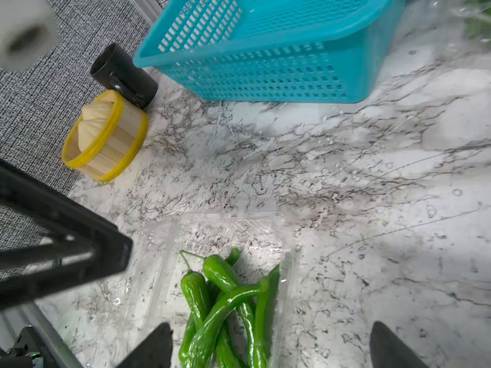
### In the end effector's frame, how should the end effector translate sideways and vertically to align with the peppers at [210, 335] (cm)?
It's 5.1 cm to the left and 9.0 cm down in the gripper's frame.

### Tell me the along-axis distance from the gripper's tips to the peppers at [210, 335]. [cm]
Around 6.6 cm to go.

